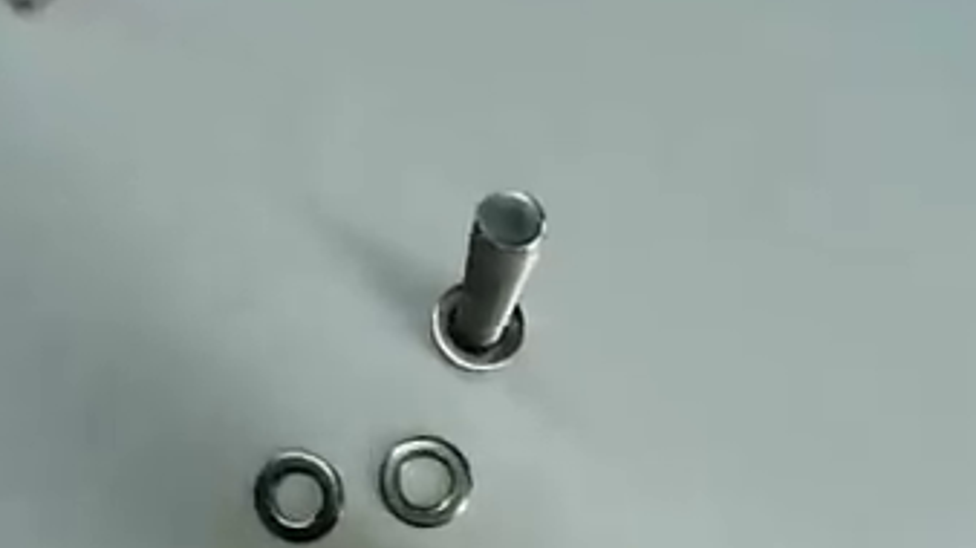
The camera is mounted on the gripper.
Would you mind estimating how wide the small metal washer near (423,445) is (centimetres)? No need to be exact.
2
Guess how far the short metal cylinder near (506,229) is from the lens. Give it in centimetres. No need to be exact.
7
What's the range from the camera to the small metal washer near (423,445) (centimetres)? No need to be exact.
13
